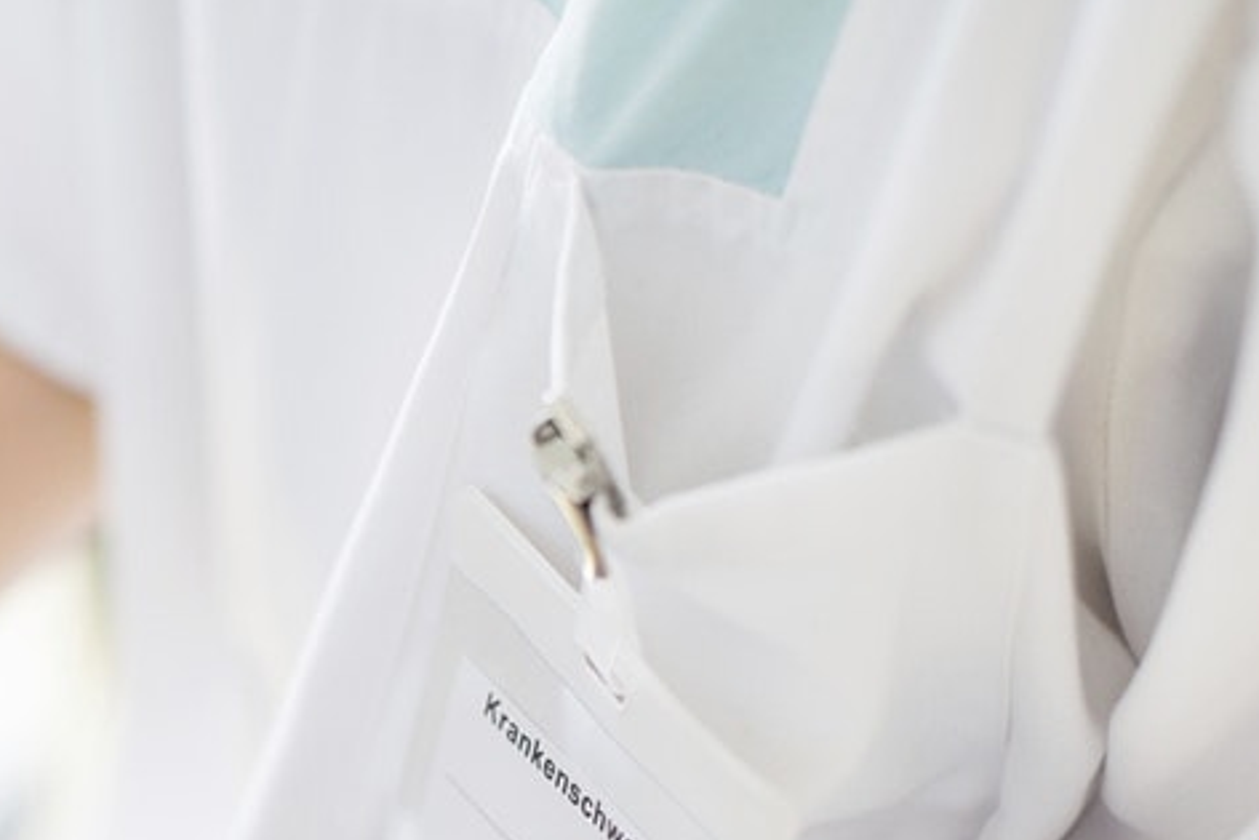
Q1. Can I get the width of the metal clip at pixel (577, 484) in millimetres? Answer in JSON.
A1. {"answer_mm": 11}

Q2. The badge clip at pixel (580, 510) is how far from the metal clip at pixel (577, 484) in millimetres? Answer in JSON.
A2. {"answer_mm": 4}

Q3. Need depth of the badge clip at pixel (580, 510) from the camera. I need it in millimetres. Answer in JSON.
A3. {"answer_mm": 650}

